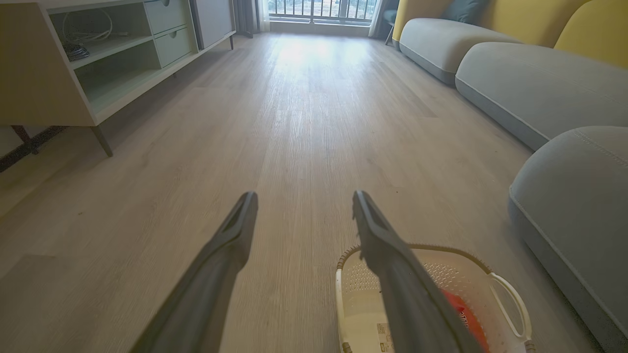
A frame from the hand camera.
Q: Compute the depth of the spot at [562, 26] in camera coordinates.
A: 143.5 centimetres
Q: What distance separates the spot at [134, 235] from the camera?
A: 66.0 centimetres
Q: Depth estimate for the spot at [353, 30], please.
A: 329.9 centimetres
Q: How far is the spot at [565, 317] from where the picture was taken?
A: 51.3 centimetres
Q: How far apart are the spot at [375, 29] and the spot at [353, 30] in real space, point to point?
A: 29.2 centimetres
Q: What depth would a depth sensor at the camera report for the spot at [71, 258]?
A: 59.8 centimetres
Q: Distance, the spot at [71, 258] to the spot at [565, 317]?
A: 121.7 centimetres
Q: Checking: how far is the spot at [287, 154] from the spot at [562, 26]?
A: 197.1 centimetres
